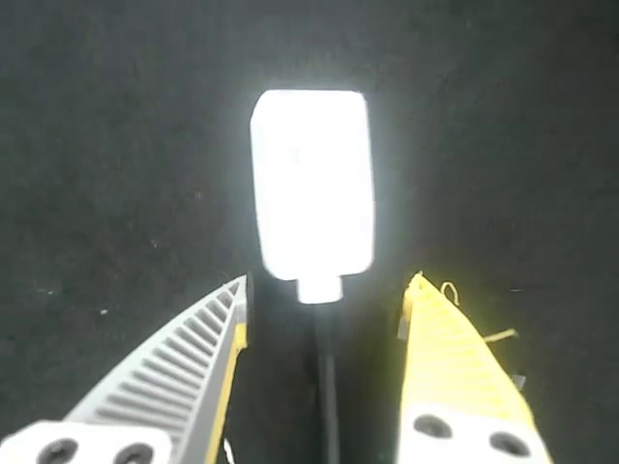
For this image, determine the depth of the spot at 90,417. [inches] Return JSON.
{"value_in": 3.1}
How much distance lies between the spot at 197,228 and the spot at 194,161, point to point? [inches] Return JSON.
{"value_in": 0.8}
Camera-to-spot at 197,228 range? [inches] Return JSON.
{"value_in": 5.5}
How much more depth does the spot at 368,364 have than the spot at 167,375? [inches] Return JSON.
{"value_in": 2.3}
